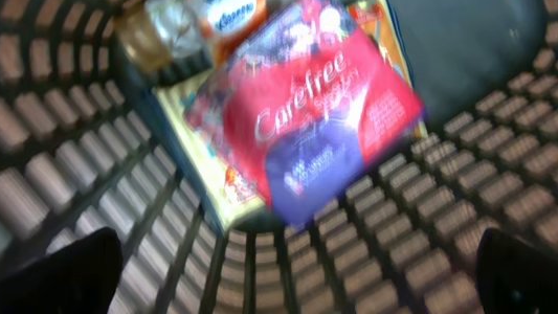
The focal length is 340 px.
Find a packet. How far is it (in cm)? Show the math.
Position in the image: (298, 111)
Edge pixels: (238, 169), (372, 43)
Size in the image = sqrt((372 - 238)**2 + (169 - 43)**2) = 184 px
Physical size ~ 12.3 cm
Depth = focal length * physical size / size in the image = 340 * 12.3 / 184 = 22.7 cm
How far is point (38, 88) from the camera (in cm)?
18.8
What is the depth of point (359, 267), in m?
0.235
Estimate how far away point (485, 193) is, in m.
0.232
